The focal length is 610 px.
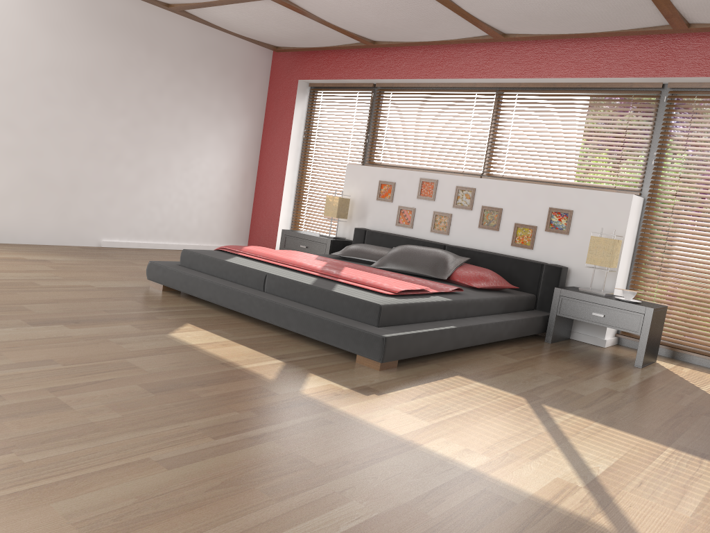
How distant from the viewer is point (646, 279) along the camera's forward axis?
489cm

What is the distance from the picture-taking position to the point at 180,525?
1514mm

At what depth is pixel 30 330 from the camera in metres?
2.96

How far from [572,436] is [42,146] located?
16.7 ft

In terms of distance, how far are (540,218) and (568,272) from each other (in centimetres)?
51

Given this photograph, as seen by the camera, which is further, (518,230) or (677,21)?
(518,230)

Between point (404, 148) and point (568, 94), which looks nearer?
point (568, 94)

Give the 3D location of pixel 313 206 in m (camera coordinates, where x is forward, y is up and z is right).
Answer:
(7.15, 0.70, -0.48)

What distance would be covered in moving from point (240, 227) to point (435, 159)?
2.66m

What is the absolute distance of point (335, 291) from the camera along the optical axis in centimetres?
354

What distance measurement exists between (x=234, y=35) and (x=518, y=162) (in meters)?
3.29

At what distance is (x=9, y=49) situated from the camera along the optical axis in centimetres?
520

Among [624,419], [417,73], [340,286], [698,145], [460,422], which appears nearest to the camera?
[460,422]

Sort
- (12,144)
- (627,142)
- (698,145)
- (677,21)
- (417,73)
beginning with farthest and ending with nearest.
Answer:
(417,73)
(12,144)
(627,142)
(698,145)
(677,21)

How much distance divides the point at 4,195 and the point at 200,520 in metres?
4.84

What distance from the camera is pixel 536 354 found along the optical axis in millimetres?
4169

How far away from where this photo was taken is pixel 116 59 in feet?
19.4

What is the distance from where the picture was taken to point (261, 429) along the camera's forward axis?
7.17ft

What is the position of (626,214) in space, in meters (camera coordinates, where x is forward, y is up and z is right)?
(4.72, 0.40, 2.08)

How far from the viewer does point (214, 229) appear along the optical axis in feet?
23.6

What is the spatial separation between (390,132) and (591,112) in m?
2.13

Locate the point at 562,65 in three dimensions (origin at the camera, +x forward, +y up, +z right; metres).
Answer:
(5.14, 1.68, 1.74)

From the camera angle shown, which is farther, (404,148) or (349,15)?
(404,148)
